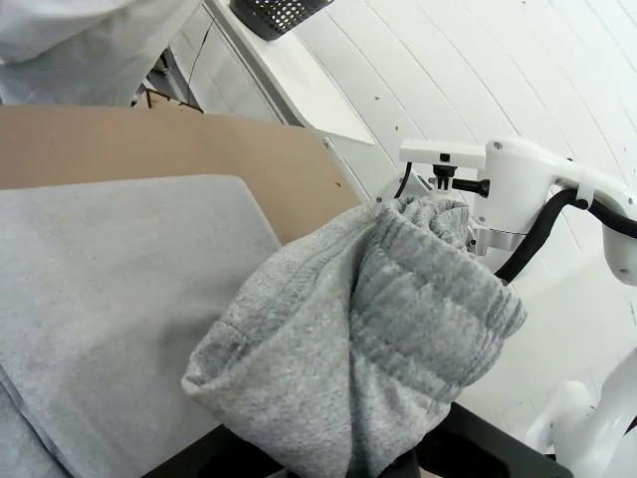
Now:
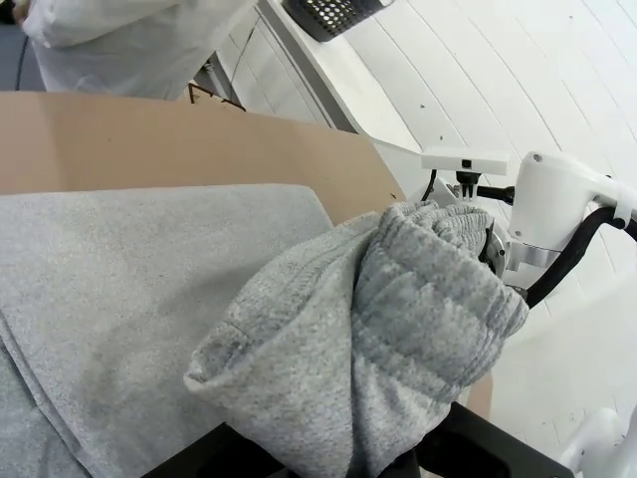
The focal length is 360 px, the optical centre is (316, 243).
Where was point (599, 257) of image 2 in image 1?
[563, 236]
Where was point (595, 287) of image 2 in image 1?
[561, 266]
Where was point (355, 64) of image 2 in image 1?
[306, 60]
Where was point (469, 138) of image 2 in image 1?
[425, 128]
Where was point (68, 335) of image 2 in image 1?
[14, 307]
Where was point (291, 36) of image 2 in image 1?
[237, 36]
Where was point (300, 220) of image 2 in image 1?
[230, 208]
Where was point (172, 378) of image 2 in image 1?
[102, 345]
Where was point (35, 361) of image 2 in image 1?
out of view
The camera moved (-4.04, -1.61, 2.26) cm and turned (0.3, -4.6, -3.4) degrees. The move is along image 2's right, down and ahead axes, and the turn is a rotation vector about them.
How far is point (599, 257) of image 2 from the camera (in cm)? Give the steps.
In image 1: (563, 236)
Lens distortion: too large to triangulate
Estimated depth ≈ 131.5 cm
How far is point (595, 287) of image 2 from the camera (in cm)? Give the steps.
In image 1: (561, 266)
Lens distortion: too large to triangulate
Estimated depth ≈ 133.6 cm
